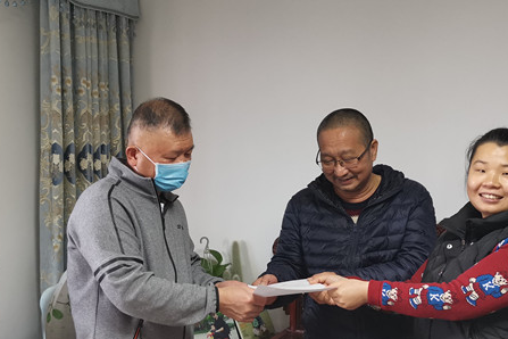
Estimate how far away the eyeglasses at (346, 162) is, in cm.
202.0
